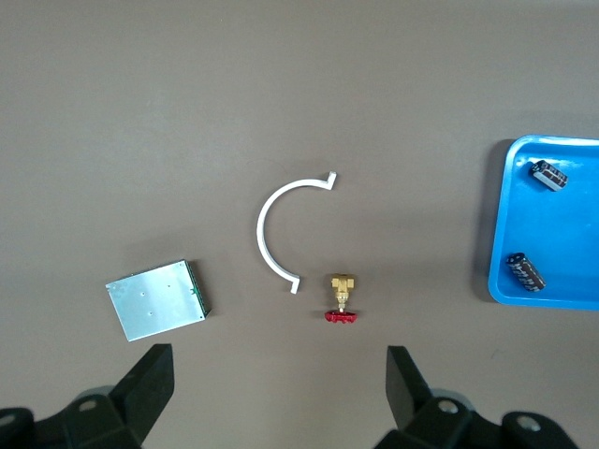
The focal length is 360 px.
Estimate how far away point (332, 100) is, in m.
0.556
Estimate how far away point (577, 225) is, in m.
0.582
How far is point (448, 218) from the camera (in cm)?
58.1
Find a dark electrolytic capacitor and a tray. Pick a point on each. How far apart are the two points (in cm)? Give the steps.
Dark electrolytic capacitor: pixel (520, 266), depth ≈ 56.0 cm
Tray: pixel (547, 224), depth ≈ 58.1 cm
Offset across the image ≈ 8.6 cm
Depth offset = 58.1 - 56.0 = 2.1 cm
Straight-line distance = √(offset across the image² + depth offset²) = √(8.6² + 2.1²) = 8.9 cm
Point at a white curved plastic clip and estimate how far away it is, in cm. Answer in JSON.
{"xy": [304, 182], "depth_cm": 55.1}
